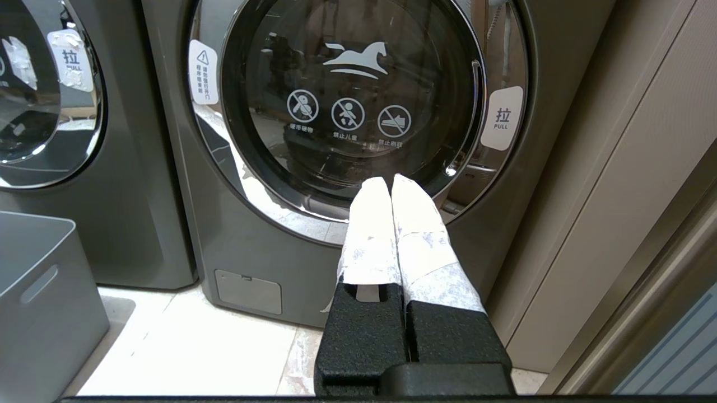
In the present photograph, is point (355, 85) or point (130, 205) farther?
point (130, 205)

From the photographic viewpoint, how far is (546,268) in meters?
0.695

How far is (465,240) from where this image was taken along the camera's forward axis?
0.694 metres

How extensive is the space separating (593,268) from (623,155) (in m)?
0.228

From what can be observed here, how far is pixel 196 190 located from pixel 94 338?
41.5 centimetres

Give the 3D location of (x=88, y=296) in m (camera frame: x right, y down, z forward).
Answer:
(-0.561, 0.196, 0.738)

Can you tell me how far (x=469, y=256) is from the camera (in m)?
0.720

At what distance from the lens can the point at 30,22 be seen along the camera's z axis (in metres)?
0.585

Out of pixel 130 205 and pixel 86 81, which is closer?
pixel 86 81

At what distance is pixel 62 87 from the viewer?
0.635 metres

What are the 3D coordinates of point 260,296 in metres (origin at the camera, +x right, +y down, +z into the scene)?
(-0.237, 0.225, 0.857)

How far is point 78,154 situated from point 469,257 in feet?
2.616

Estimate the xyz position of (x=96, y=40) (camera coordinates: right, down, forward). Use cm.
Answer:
(-43.7, -26.6, 59.3)

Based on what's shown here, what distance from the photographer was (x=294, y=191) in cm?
67.0

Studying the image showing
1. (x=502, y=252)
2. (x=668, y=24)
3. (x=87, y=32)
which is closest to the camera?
(x=668, y=24)

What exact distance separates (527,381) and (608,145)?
600mm

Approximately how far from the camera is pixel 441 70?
545 mm

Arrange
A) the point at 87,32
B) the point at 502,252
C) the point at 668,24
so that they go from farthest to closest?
the point at 502,252 > the point at 87,32 > the point at 668,24

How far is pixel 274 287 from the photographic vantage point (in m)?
0.831

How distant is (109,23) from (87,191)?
0.364m

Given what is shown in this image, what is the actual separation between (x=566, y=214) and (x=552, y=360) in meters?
0.416

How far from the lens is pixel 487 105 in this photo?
546 mm

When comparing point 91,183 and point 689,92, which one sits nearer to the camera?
point 689,92
